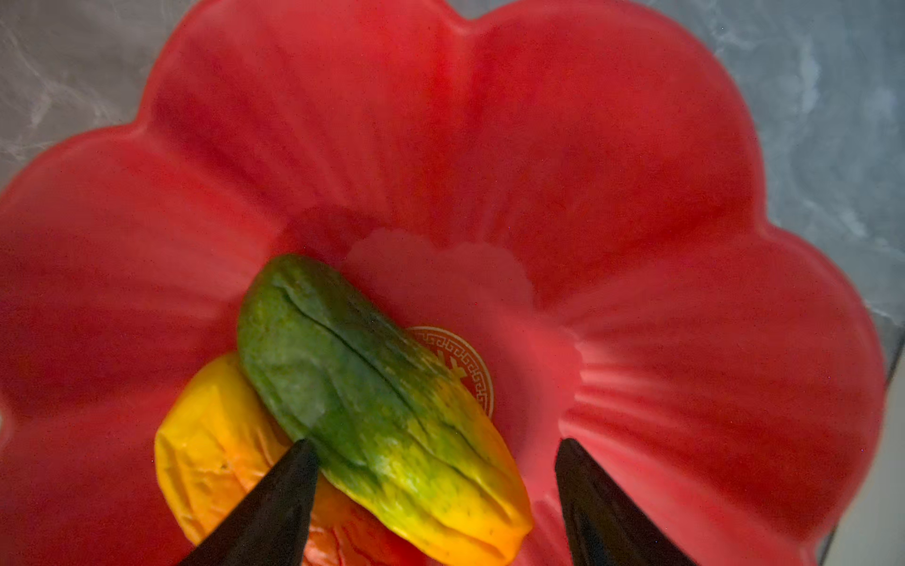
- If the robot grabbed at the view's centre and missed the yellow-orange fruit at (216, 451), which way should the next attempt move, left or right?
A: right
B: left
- B
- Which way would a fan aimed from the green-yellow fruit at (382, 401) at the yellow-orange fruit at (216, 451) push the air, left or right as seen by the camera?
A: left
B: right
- A
